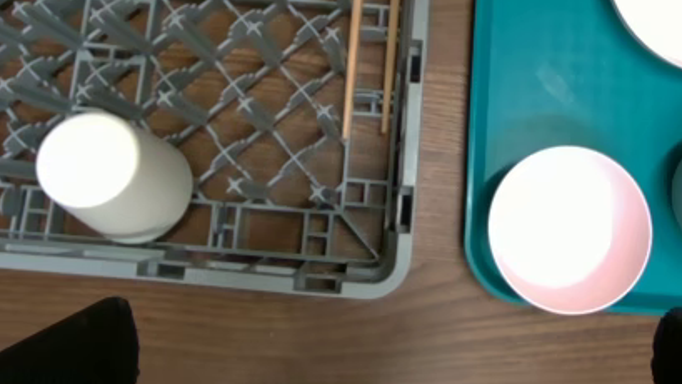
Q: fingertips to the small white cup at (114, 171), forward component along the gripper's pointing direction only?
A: 192 millimetres.
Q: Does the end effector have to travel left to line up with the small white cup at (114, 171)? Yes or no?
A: Yes.
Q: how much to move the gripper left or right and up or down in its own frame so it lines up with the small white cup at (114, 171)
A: 159 millimetres left and 79 millimetres down.
